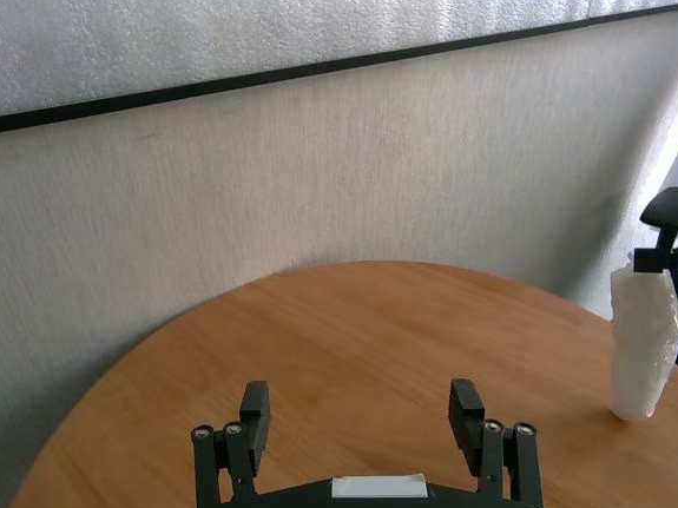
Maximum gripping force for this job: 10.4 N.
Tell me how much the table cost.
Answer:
The photo doesn't show what the table cost, so I can't tell.
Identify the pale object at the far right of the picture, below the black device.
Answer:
It looks like a white, crinkled plastic bag or wrapping, though I can't tell what, if anything, is inside.
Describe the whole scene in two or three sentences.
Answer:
A round-edged wooden table stands in front of a pale, textured wall or partition with a dark strip running across it. Two black gripper fingers reach in from the bottom edge, and the middle of the table is empty. At the right, a white, plastic-looking object is on the table, with a black device partly in view just above it.
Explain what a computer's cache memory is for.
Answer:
Cache memory keeps frequently used data close to the processor so that it can be reached faster than from main memory.
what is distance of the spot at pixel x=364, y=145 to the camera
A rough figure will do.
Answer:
59 cm
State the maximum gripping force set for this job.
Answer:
The maximum gripping force is 10.4 N.
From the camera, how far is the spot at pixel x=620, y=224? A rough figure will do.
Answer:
126 cm
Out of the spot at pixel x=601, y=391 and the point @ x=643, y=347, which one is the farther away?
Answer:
The spot at pixel x=601, y=391
